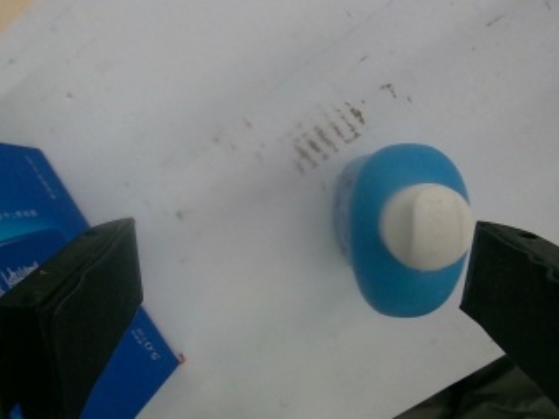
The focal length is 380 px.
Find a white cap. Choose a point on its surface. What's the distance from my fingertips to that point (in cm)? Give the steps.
Where the fingertips would meet: pixel (294, 234), depth ≈ 11.4 cm
White cap: pixel (427, 222), depth ≈ 13.3 cm
Forward = object depth - fingertip depth = 13.3 - 11.4 = 1.9 cm
Right of the fingertips ≈ 4.8 cm
Down from the fingertips ≈ -0.3 cm
Total distance = √(forward² + right² + down²) = √(1.9² + 4.8² + (-0.3)²) = 5.2 cm
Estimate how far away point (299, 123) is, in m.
0.330
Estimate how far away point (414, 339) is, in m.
0.327
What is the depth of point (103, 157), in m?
0.355
